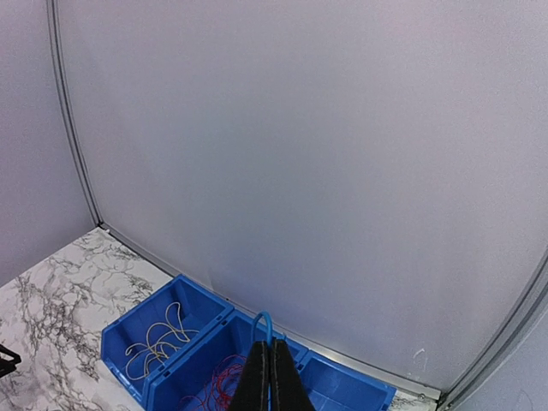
In three-dimensional space, how far apart are the spot at pixel (319, 243) and the spot at pixel (390, 38), in centimeters? Reply in plain English.
Roughly 29.8 centimetres.
farther from camera: the spot at pixel (319, 243) than the spot at pixel (390, 38)? Yes or no?
Yes
does the spot at pixel (111, 314) sit further than 30 centimetres away from the lens
Yes or no?
Yes
Of the spot at pixel (107, 165) and the spot at pixel (263, 356), which lies nearer to the camera? Reply in plain English.
The spot at pixel (263, 356) is closer to the camera.
does the spot at pixel (53, 287) exceed 200 centimetres in distance from the camera
Yes or no?
No
Checking: how far is the spot at pixel (53, 287) from the spot at pixel (107, 165), in centimeters? Reply in plain English.
Looks like 39.5 centimetres.
Can you measure the spot at pixel (111, 314) to the spot at pixel (263, 356), in centimeters? Reply in plain English.
68.8 centimetres or so.
Estimate the camera's range to the spot at pixel (285, 298). (Unit: centimeters) Reply in plain English.
Approximately 54.1 centimetres.
